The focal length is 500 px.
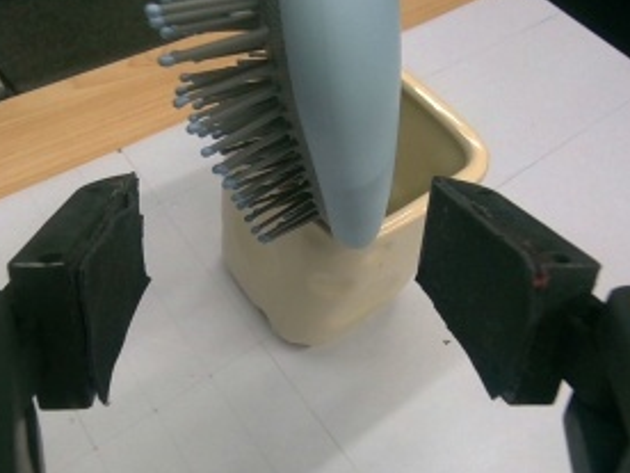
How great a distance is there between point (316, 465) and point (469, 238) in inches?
6.49

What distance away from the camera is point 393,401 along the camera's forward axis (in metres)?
0.247

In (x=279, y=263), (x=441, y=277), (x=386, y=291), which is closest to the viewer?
(x=441, y=277)

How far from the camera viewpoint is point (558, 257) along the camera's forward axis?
8.3 centimetres

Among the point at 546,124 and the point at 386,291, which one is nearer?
the point at 386,291

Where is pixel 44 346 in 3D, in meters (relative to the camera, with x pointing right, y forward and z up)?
(-0.043, 0.074, -0.017)

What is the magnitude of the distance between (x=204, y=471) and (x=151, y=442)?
27 millimetres

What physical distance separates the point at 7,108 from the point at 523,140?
362 millimetres

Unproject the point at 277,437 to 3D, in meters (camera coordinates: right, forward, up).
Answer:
(-0.018, 0.226, -0.093)

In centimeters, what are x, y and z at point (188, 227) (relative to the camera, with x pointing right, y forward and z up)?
(-7.3, 27.8, 0.5)

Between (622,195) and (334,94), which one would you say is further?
(622,195)

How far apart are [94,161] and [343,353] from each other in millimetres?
185

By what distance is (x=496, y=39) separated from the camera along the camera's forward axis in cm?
42.6

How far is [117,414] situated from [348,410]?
108 millimetres

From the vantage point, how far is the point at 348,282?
0.185 metres

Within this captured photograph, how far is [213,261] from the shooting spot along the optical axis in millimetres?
269

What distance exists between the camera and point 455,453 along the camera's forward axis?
0.784ft

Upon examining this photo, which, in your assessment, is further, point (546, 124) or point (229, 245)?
point (546, 124)

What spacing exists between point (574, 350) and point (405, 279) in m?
0.153

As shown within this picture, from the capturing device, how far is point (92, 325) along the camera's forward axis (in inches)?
3.01

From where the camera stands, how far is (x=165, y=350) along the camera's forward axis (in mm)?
237

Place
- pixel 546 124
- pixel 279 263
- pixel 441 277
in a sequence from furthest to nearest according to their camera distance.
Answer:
pixel 546 124
pixel 279 263
pixel 441 277

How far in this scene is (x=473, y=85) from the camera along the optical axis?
0.391m
